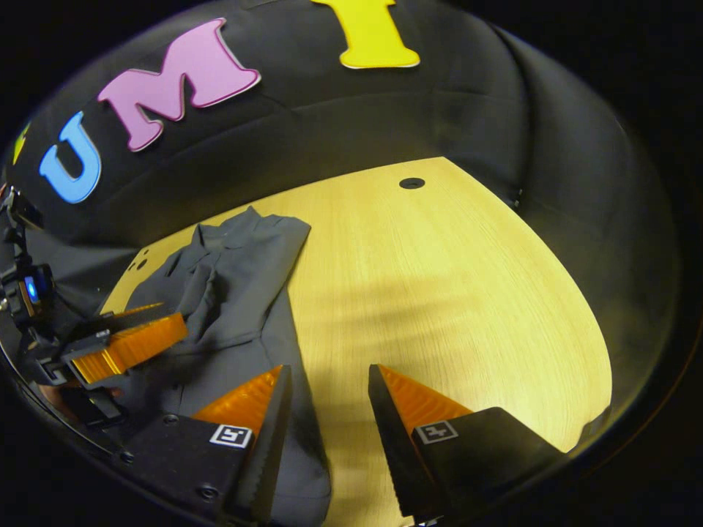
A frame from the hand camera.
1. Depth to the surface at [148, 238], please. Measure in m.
It's roughly 0.574 meters from the lens.
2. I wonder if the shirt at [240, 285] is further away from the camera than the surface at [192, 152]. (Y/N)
N
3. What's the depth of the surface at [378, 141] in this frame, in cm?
Estimated at 47.3 centimeters.
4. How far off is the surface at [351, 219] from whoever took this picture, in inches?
Somewhere near 15.4 inches.
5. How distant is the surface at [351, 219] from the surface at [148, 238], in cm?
Roughly 70.6 centimeters.
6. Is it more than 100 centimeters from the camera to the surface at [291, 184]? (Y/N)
N
